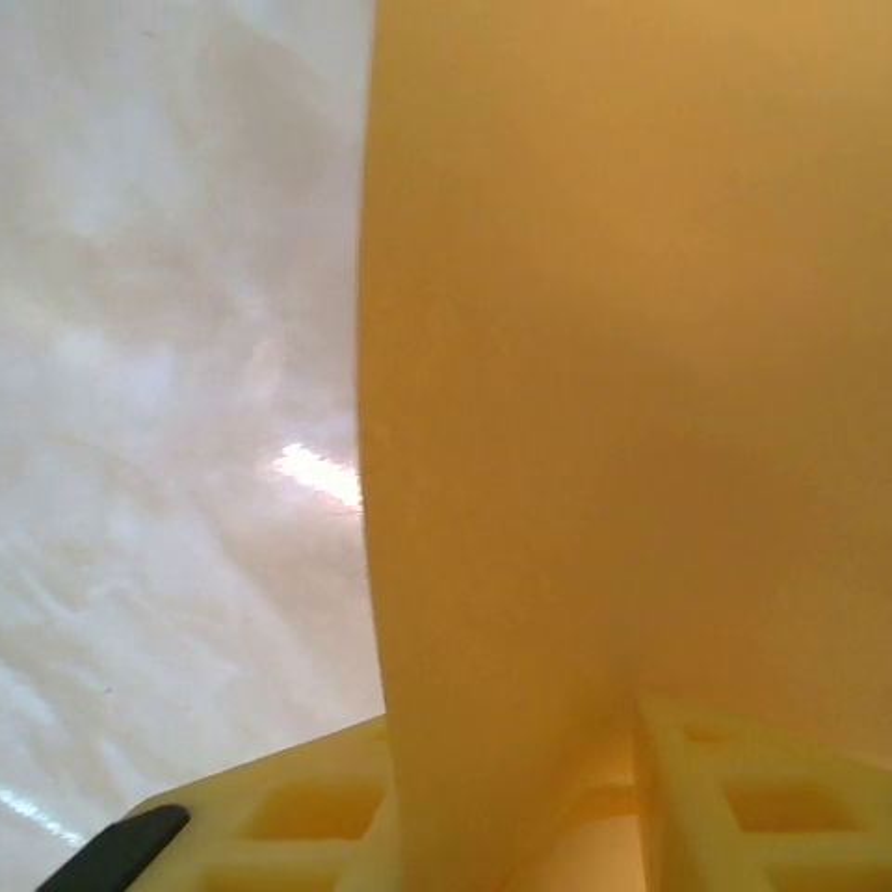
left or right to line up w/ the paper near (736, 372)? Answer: Right.
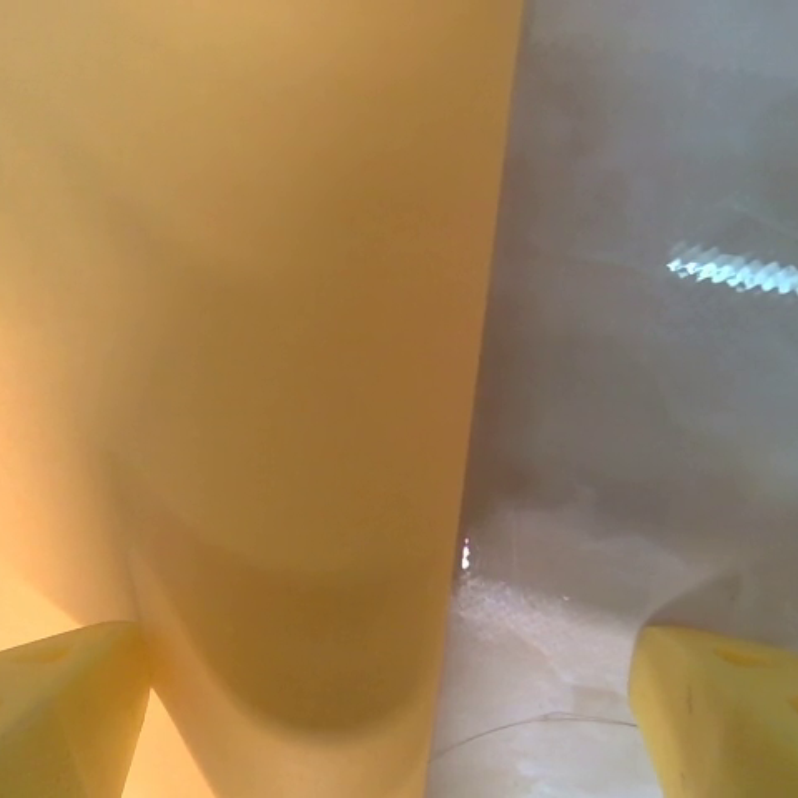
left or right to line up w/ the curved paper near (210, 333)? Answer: Left.
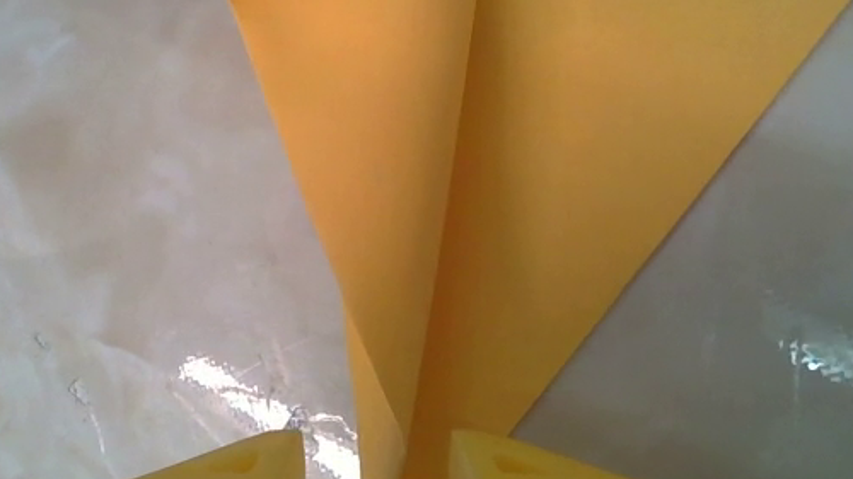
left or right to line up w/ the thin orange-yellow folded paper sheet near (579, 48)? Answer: Right.
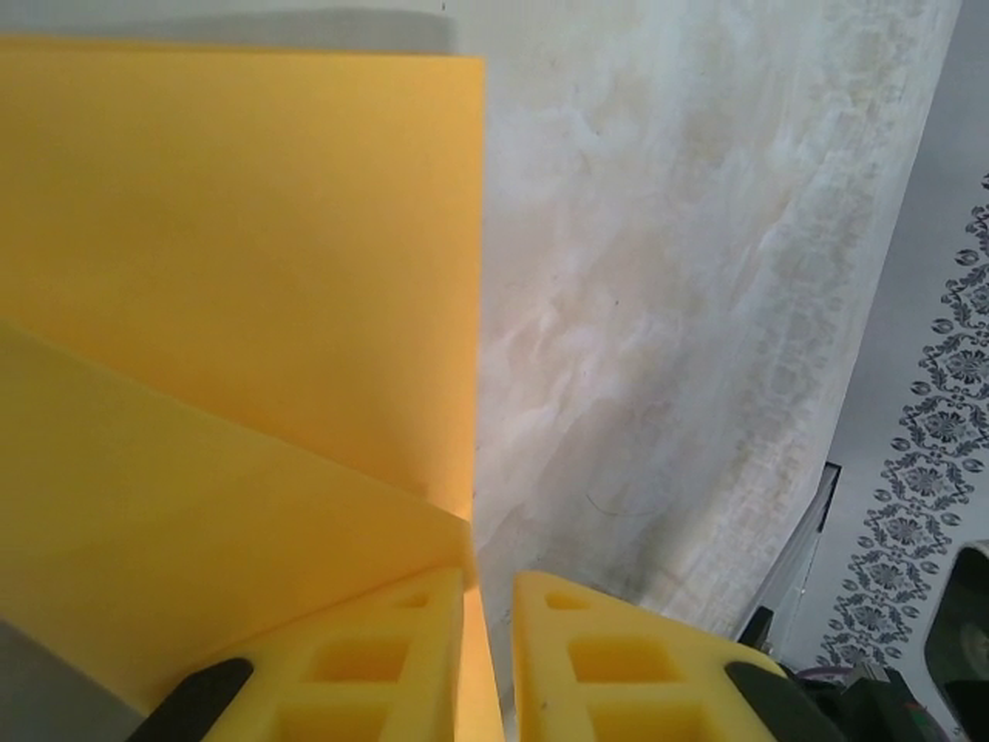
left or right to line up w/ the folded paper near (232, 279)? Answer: Left.
